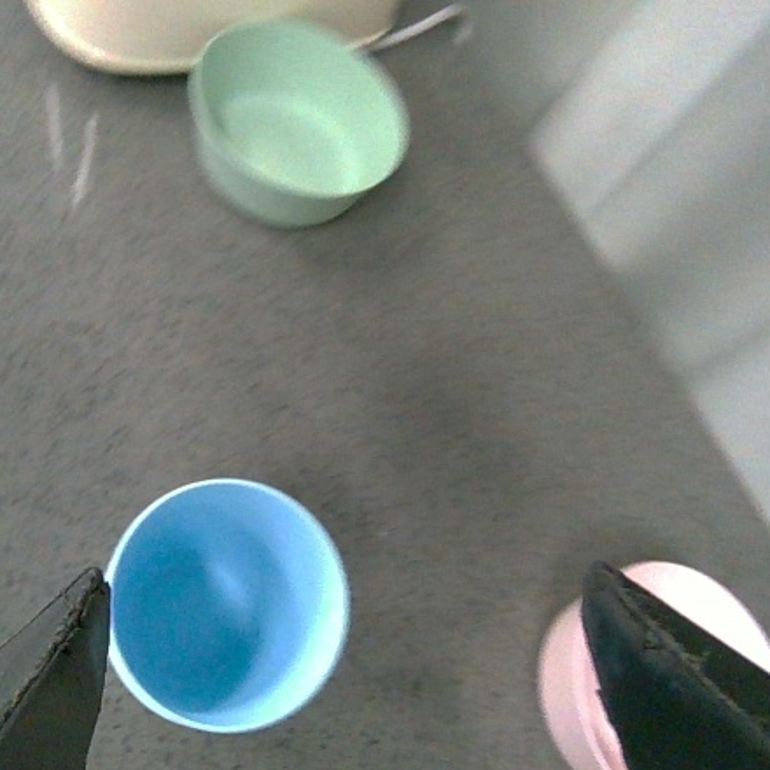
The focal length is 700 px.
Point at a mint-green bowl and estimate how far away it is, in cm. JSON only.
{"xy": [300, 119], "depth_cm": 42.4}
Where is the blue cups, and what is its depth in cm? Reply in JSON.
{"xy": [230, 604], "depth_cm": 30.4}
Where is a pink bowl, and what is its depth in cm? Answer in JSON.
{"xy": [569, 693], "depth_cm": 31.6}
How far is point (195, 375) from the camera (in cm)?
34.8
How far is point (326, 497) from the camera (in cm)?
34.5
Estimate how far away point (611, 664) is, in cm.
9.3
